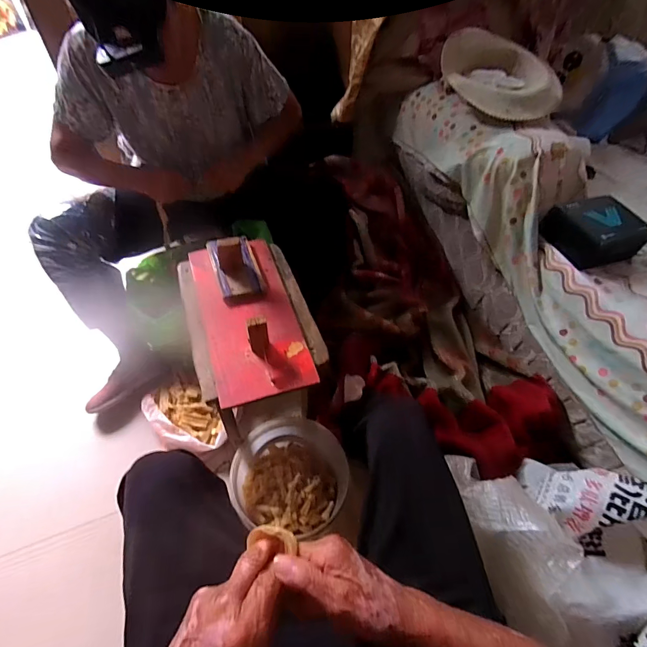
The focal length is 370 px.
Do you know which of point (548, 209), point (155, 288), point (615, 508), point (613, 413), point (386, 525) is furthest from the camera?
point (155, 288)

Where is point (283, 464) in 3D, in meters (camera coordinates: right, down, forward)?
(-0.094, 0.328, 0.870)

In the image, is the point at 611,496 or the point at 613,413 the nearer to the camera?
the point at 611,496

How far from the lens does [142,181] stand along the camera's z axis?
1.010m

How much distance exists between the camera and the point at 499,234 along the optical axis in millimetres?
1001

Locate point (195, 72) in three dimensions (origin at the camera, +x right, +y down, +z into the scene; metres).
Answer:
(-0.279, -0.549, 0.816)

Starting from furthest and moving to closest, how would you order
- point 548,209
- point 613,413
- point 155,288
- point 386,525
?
point 155,288, point 548,209, point 613,413, point 386,525

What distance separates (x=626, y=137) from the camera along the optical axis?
1.295 m

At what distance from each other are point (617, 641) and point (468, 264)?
2.988ft

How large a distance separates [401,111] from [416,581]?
4.123 feet

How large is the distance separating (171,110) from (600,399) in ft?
3.864

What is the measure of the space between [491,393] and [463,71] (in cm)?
88.9

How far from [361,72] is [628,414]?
114.7 cm

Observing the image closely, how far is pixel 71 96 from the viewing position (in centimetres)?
80.8

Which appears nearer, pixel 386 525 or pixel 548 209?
pixel 386 525

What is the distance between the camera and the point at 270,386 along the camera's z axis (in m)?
0.623

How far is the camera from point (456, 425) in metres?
0.927

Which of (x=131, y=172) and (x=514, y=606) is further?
(x=131, y=172)

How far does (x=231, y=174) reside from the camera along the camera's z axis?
1.070 m

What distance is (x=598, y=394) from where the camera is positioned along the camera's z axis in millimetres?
857

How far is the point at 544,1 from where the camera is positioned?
1080 millimetres

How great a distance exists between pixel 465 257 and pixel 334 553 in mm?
1064

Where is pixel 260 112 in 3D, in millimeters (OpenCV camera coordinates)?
(-162, -548, 969)
